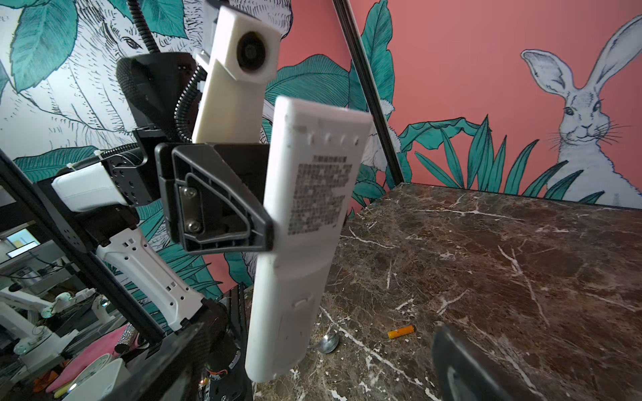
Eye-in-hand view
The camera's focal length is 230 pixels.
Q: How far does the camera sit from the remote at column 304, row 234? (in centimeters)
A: 11.6 cm.
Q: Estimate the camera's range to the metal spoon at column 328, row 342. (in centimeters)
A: 41.7 cm.
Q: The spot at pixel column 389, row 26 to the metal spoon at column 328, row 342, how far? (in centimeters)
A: 80.7 cm.
